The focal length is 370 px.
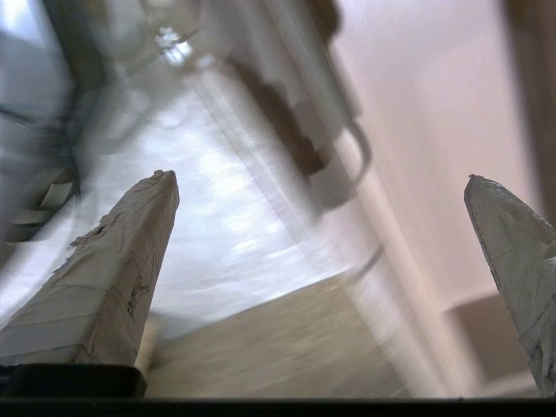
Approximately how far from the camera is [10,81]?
37.6 centimetres

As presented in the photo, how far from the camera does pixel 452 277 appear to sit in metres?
0.50

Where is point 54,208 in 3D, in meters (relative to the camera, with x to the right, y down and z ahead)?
(-0.289, 0.000, 0.491)

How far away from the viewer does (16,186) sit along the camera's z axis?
454mm

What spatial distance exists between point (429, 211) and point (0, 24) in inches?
18.40

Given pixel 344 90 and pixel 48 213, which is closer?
pixel 344 90

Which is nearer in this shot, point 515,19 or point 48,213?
point 515,19

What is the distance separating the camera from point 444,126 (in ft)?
1.23

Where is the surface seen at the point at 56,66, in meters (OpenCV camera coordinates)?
(-0.221, -0.142, 0.379)

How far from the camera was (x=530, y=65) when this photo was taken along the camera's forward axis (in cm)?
34.3

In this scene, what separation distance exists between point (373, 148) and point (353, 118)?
0.135 feet

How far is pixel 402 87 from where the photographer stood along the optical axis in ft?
1.15

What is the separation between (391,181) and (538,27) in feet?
0.63

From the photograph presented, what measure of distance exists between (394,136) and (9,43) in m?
0.38

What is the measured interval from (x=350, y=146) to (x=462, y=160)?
12.7 cm

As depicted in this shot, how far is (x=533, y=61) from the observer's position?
34.0 centimetres

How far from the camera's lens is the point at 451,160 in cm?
39.5

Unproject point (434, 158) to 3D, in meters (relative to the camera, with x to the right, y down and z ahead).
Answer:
(0.169, -0.054, 0.393)

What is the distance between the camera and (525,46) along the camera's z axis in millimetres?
333

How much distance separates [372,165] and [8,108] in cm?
38.3

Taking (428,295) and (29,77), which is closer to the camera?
(29,77)
